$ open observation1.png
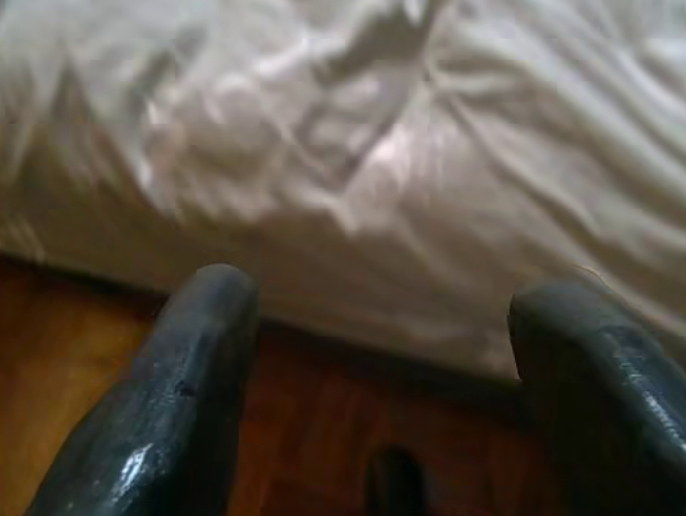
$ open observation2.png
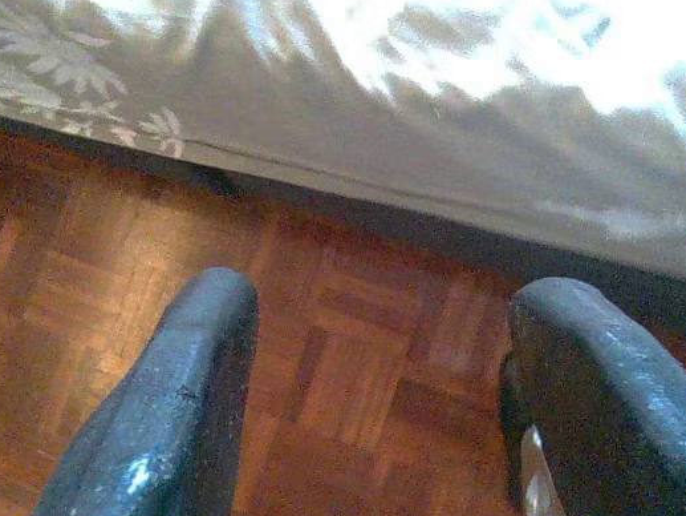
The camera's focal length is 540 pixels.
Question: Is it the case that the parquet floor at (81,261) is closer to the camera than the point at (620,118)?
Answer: Nope.

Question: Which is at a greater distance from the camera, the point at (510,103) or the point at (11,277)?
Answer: The point at (11,277).

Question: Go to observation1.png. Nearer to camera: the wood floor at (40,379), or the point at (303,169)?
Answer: The point at (303,169).

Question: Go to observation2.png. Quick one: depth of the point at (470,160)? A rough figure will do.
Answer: 31 cm.

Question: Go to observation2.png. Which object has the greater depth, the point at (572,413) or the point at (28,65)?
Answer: The point at (28,65).

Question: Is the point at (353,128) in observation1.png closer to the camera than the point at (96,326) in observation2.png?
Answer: Yep.

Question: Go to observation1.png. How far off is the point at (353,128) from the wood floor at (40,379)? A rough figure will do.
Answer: 75 cm.

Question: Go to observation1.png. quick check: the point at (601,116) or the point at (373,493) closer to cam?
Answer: The point at (601,116).

